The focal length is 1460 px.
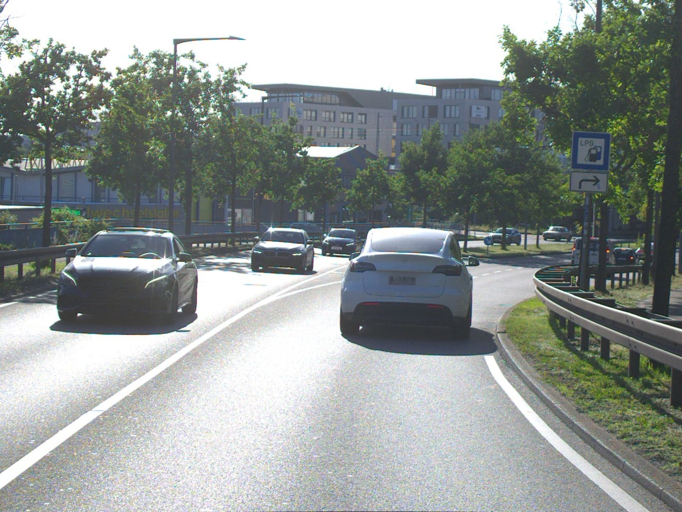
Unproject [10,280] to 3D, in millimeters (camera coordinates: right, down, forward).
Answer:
(-7216, 518, 31987)

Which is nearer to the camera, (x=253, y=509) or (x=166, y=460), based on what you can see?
(x=253, y=509)

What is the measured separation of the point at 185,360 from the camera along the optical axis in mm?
16859

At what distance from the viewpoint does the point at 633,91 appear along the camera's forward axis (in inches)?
1081

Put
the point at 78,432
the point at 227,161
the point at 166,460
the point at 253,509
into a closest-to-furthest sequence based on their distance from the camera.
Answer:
the point at 253,509, the point at 166,460, the point at 78,432, the point at 227,161

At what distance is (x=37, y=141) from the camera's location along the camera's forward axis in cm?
3737

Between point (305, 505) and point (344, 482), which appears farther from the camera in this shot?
point (344, 482)

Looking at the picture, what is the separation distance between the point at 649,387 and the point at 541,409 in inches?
54.9

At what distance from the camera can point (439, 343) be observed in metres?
20.7

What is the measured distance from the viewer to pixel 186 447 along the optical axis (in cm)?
1022

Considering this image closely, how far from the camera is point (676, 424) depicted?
11.2 meters

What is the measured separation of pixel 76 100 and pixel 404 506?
31635 mm

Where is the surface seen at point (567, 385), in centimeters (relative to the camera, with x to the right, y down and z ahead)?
(220, 125, 1418)

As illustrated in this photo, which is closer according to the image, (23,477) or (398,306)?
(23,477)

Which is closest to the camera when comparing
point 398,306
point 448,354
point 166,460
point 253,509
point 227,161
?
point 253,509

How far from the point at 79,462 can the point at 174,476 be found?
0.88 metres

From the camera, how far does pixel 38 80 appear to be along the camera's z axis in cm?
3928

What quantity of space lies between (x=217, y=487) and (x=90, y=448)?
1606mm

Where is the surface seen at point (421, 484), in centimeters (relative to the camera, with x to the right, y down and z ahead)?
(50, 139, 898)

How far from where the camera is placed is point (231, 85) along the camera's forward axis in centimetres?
6473

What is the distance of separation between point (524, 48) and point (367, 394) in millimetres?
14378

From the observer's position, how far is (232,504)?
8.13 metres

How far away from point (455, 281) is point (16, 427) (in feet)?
32.9
